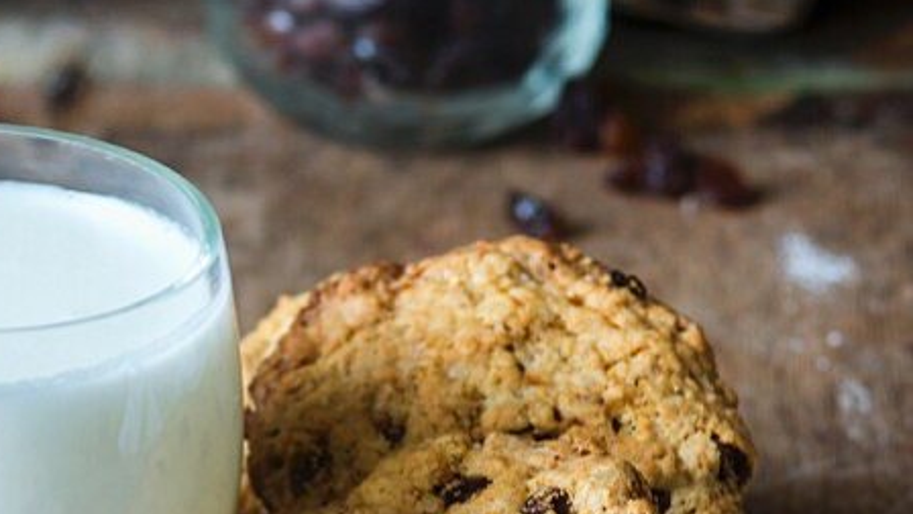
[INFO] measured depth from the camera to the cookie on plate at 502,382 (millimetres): 572
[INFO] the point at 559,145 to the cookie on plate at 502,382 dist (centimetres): 27.7
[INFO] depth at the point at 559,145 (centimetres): 84.0
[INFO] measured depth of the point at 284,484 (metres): 0.580
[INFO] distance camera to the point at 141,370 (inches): 20.7
